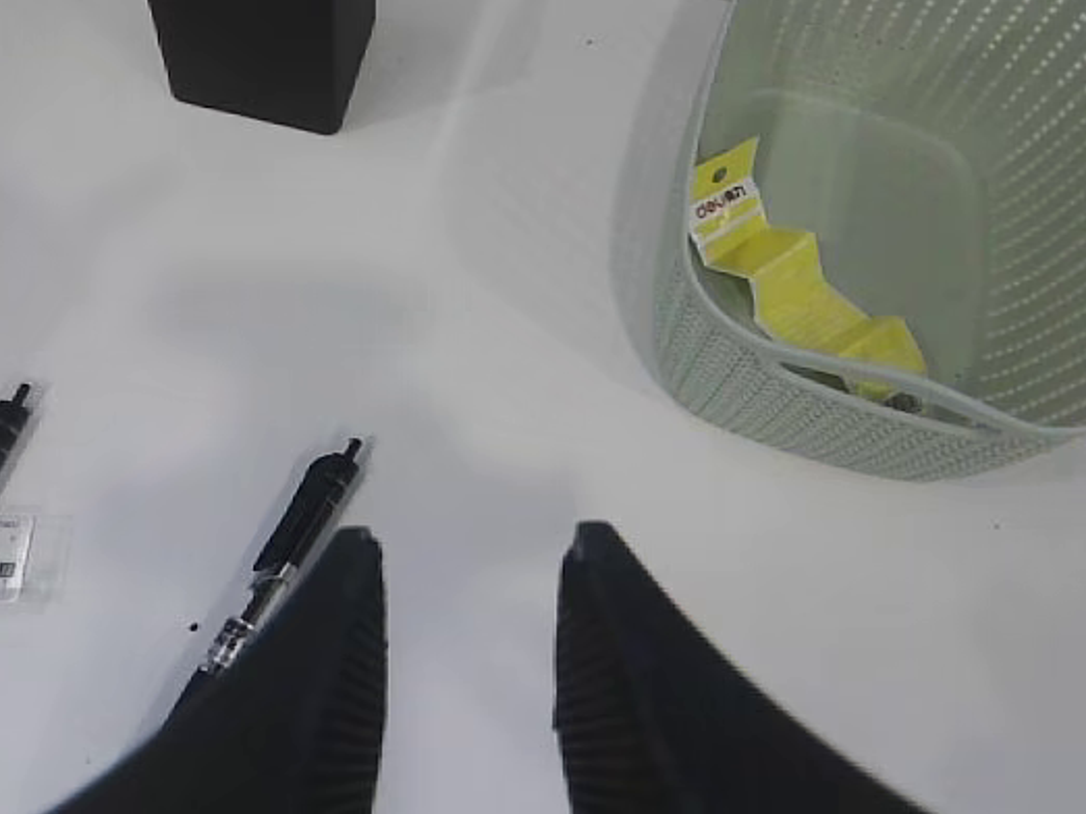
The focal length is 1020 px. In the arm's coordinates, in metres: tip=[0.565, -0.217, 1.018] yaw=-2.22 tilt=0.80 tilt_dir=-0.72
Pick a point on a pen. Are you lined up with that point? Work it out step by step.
Pen: pixel (291, 530)
Going straight down, the gripper lands at: (407, 674)
Error right in the image ≈ -0.041 m
Error up in the image ≈ 0.047 m
Image right, in the arm's axes = (cos(yaw), sin(yaw)) = (cos(-2.22), sin(-2.22)) = (-0.605, -0.797)
Image up, in the arm's axes = (-sin(yaw), cos(yaw)) = (0.797, -0.605)
Move = error right × image right + error up × image up = -0.041 × (-0.605, -0.797) + 0.047 × (0.797, -0.605) = (0.062, 0.004) m
Target = tip + move = (0.565, -0.217) + (0.062, 0.004) = (0.627, -0.213) m
Length of the move = √(0.062² + 0.004²) = 0.062 m
Lined up (within 0.02 m)? 0.062 ≥ 0.02, so no
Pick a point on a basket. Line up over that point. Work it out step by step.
Basket: pixel (682, 310)
Going straight down, the gripper lands at: (407, 674)
Error right in the image ≈ 0.089 m
Error up in the image ≈ 0.111 m
Image right, in the arm's axes = (cos(yaw), sin(yaw)) = (cos(-2.22), sin(-2.22)) = (-0.605, -0.797)
Image up, in the arm's axes = (-sin(yaw), cos(yaw)) = (0.797, -0.605)
Move = error right × image right + error up × image up = 0.089 × (-0.605, -0.797) + 0.111 × (0.797, -0.605) = (0.035, -0.138) m
Target = tip + move = (0.565, -0.217) + (0.035, -0.138) = (0.600, -0.355) m
Length of the move = √(0.035² + (-0.138)²) = 0.142 m
Lined up before the move (within 0.02 m)? 0.142 ≥ 0.02, so no
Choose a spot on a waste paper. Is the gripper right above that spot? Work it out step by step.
Waste paper: pixel (790, 279)
Going straight down, the gripper lands at: (407, 674)
Error right in the image ≈ 0.153 m
Error up in the image ≈ 0.150 m
Image right, in the arm's axes = (cos(yaw), sin(yaw)) = (cos(-2.22), sin(-2.22)) = (-0.605, -0.797)
Image up, in the arm's axes = (-sin(yaw), cos(yaw)) = (0.797, -0.605)
Move = error right × image right + error up × image up = 0.153 × (-0.605, -0.797) + 0.150 × (0.797, -0.605) = (0.027, -0.213) m
Target = tip + move = (0.565, -0.217) + (0.027, -0.213) = (0.592, -0.430) m
Length of the move = √(0.027² + (-0.213)²) = 0.215 m
Lined up (within 0.02 m)? 0.215 ≥ 0.02, so no
